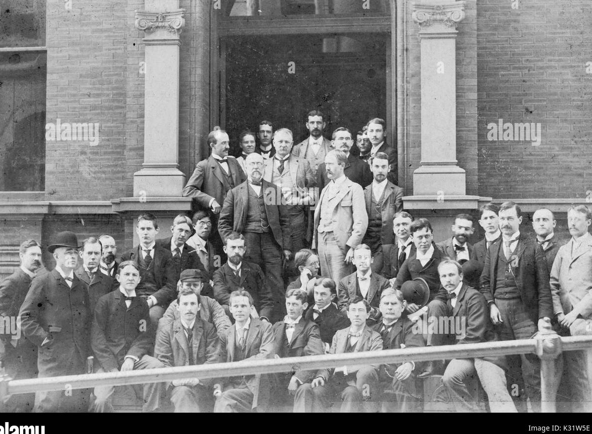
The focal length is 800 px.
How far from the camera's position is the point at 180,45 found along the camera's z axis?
9260 millimetres

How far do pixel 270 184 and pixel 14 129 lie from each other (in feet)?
10.9

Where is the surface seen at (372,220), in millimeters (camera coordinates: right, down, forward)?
(839, 38, 8785)

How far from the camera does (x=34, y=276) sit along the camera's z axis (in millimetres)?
8812

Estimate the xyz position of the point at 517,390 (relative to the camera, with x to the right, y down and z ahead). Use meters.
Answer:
(2.27, 1.78, 8.25)

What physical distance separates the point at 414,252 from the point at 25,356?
4.28 meters

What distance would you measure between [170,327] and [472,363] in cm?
313

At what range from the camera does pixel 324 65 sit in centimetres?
1060

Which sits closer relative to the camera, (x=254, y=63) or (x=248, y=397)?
(x=248, y=397)

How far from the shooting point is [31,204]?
9.29 m

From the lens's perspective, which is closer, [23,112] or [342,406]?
[342,406]

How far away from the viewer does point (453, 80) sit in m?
8.98

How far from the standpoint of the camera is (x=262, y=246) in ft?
28.9

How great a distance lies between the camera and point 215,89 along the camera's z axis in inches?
381

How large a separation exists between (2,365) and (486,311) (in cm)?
512

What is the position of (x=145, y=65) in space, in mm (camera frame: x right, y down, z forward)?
(-1729, -1746, 9249)

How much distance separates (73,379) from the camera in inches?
320

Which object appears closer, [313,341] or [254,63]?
[313,341]

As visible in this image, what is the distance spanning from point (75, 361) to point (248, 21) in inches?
183

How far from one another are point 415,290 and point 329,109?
2726mm

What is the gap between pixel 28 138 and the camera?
974cm
